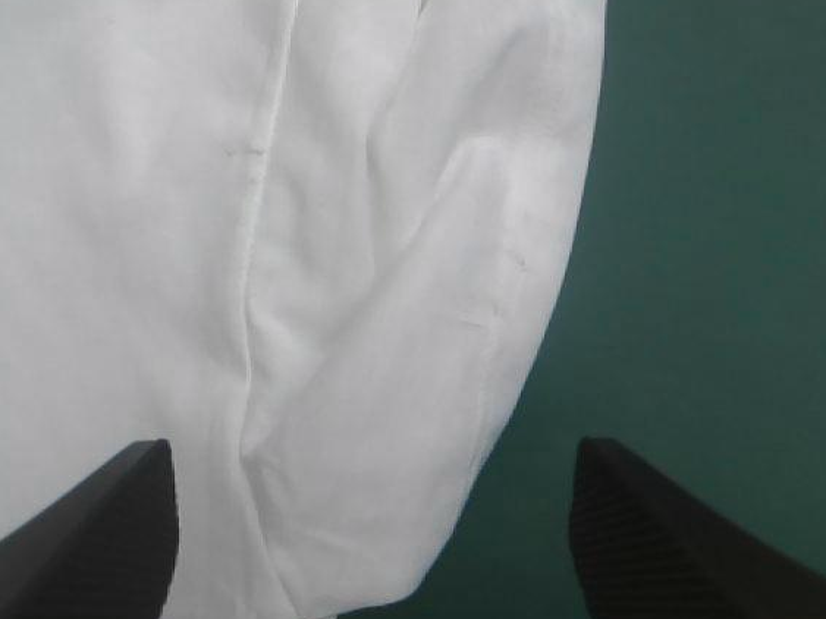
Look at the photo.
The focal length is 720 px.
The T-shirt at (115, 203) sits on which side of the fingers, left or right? Left, that's it.
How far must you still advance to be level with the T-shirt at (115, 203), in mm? Estimated 110 mm.
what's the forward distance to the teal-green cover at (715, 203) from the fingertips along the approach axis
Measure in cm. 10.6 cm from the fingertips.
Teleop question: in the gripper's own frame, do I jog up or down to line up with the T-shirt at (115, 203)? In the gripper frame, pointing straight at the T-shirt at (115, 203) requires the gripper to move up.
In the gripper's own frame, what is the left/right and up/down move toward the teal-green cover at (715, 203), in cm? Move the gripper 10.1 cm to the right and 2.5 cm up.
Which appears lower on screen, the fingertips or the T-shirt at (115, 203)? In the picture, the fingertips appear lower than the T-shirt at (115, 203).
